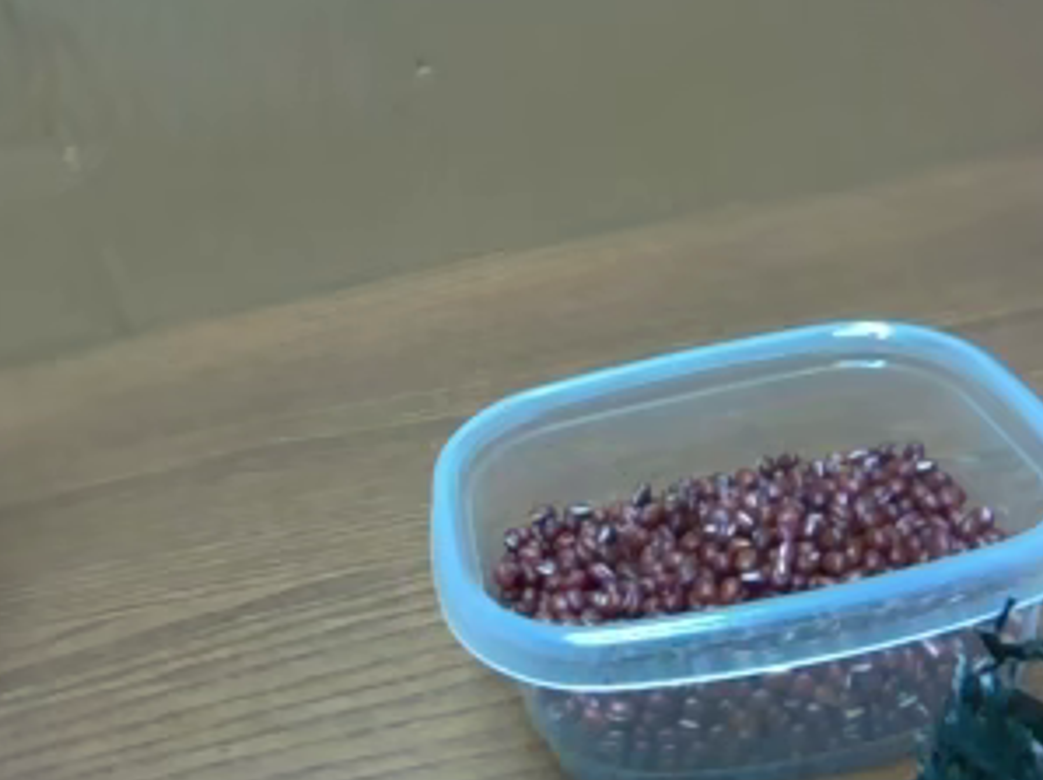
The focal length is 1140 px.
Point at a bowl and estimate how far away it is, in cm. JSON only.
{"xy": [799, 680], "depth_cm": 25.9}
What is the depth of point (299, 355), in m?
0.578
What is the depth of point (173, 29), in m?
0.576
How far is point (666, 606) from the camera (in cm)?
29.9
